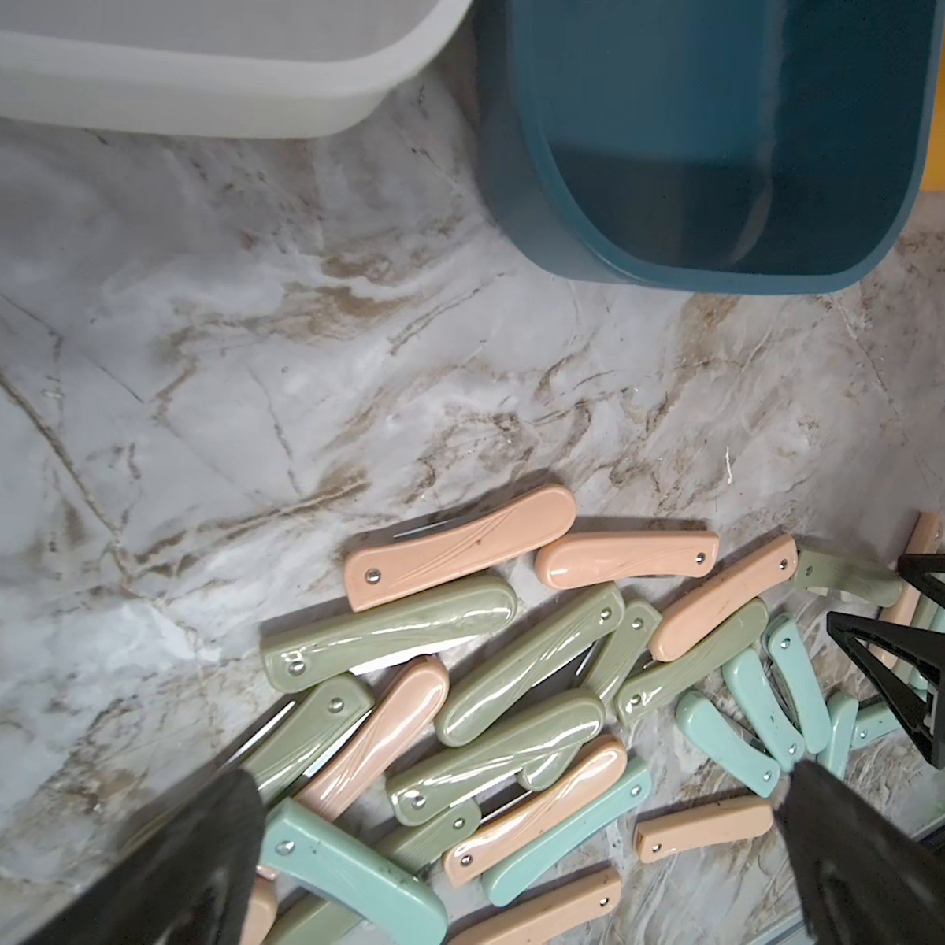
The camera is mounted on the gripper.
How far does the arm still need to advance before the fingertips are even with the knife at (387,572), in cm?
roughly 10.4 centimeters
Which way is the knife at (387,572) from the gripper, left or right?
left
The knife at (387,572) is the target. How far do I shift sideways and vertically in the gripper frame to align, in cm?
left by 5.1 centimeters / down by 2.9 centimeters
